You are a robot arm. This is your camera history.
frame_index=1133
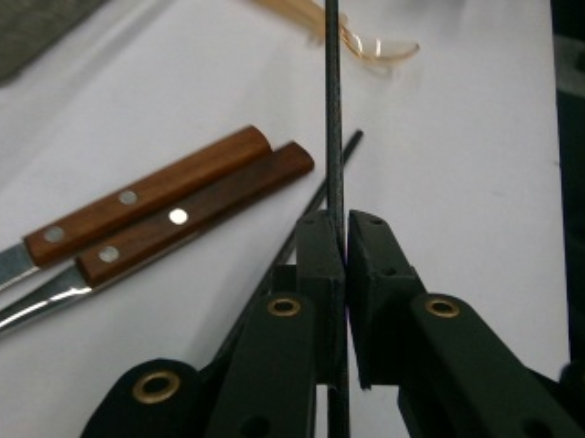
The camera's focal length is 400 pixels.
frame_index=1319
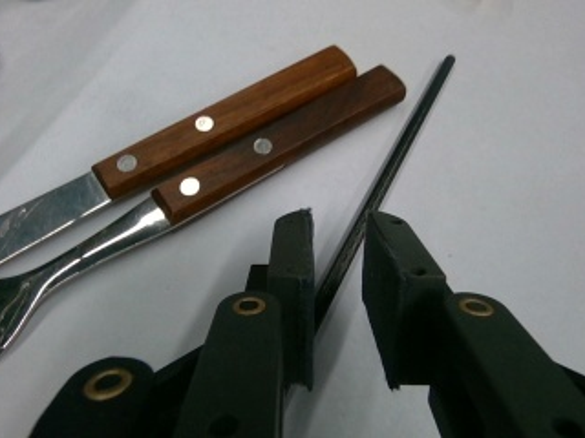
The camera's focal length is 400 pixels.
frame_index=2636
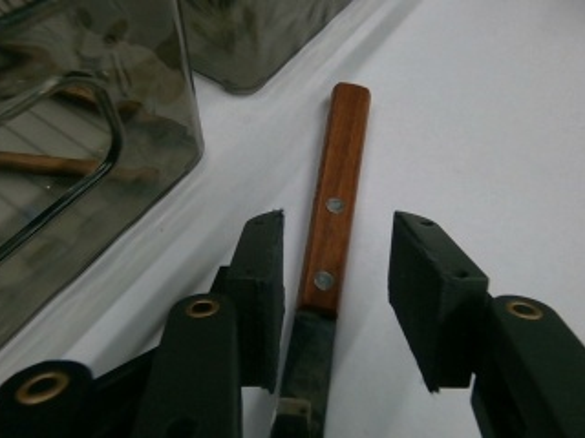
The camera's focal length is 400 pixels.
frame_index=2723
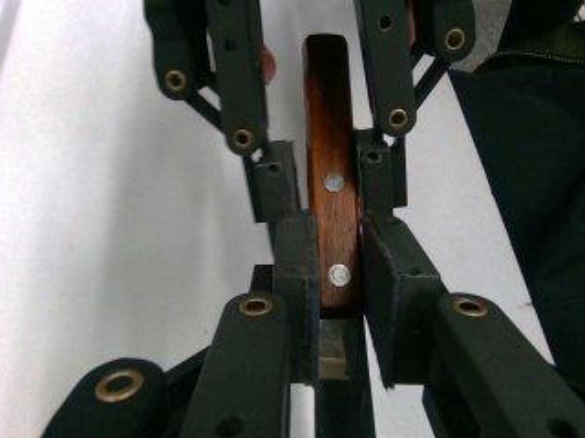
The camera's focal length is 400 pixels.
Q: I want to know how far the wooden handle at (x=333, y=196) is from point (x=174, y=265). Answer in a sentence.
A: That's roughly 9.3 centimetres.
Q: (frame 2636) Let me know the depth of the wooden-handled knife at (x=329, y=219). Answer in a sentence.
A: The camera is 13.2 centimetres from the wooden-handled knife at (x=329, y=219).
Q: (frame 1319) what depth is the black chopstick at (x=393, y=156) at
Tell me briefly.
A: Around 14.2 centimetres.
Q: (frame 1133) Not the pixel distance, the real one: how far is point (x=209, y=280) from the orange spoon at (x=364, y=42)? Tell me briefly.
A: Looks like 17.2 centimetres.
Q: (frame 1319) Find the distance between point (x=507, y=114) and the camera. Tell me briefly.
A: Depth: 15.8 centimetres.
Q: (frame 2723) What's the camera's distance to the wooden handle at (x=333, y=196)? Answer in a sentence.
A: It's roughly 9.8 centimetres from the lens.
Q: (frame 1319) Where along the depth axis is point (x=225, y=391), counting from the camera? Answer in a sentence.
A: Its depth is about 5.2 centimetres.
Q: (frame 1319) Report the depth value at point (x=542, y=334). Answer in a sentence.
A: I'd say 11.9 centimetres.
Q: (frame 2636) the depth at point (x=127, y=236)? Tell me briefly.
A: 13.4 centimetres, roughly.
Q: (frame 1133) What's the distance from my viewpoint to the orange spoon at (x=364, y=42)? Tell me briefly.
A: Approximately 23.4 centimetres.
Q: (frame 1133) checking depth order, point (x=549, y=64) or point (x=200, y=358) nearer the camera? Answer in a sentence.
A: That's point (x=200, y=358).
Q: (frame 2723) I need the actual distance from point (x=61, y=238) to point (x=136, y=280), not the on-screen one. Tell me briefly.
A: About 4.0 centimetres, straight-line.
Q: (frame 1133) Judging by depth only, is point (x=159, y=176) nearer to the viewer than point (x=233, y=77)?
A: yep
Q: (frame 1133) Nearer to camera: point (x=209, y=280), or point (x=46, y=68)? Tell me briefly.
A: Looks like point (x=209, y=280).
